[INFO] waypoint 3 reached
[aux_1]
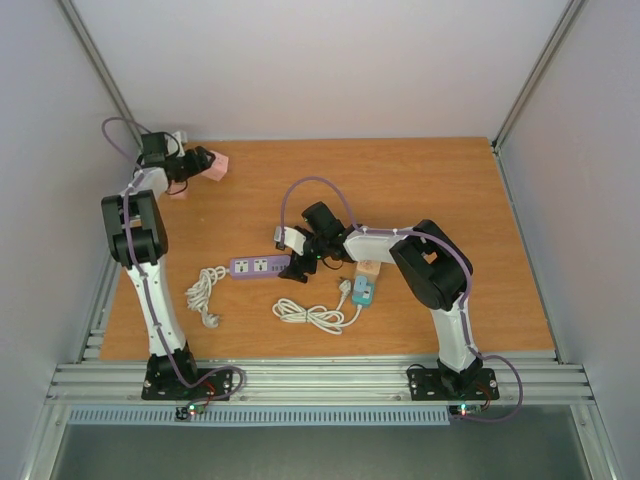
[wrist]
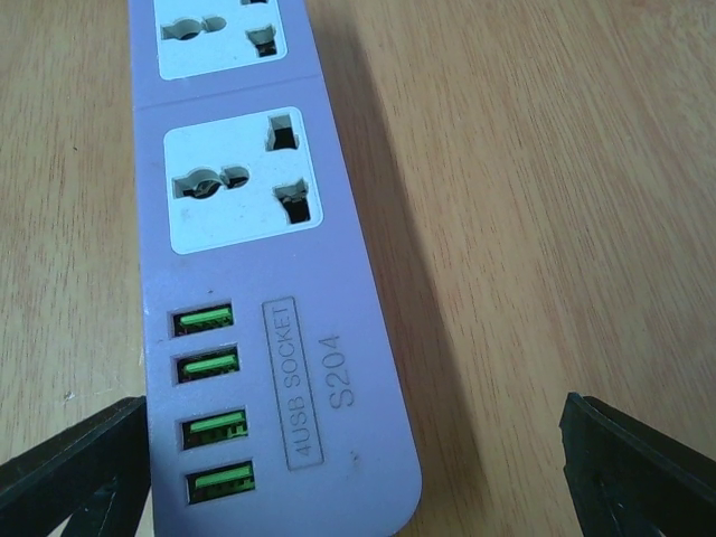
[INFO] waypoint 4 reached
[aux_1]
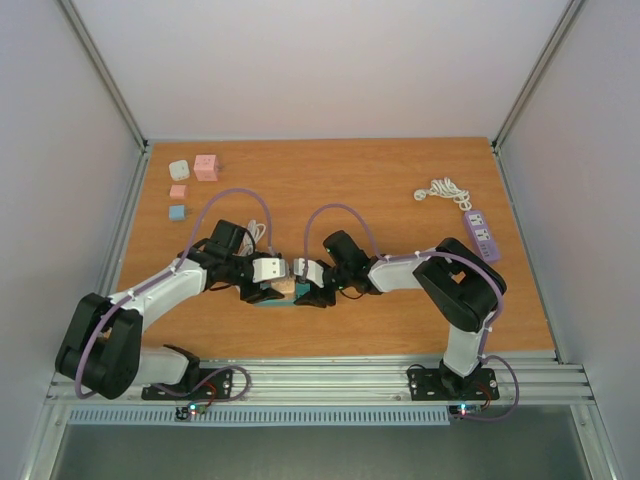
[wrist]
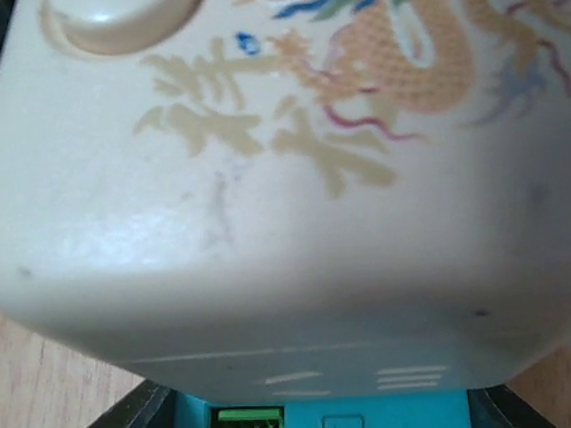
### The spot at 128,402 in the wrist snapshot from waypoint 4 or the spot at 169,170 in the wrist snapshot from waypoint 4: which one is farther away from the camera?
the spot at 128,402 in the wrist snapshot from waypoint 4

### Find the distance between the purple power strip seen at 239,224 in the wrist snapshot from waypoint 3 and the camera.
about 9.7 cm

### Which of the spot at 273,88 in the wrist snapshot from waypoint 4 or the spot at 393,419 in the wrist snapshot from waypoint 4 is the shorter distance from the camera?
the spot at 273,88 in the wrist snapshot from waypoint 4

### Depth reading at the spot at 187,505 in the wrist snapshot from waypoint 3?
about 7.7 cm

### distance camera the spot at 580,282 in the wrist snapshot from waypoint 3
about 12.2 cm

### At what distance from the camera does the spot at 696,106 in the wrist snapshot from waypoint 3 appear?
about 14.3 cm

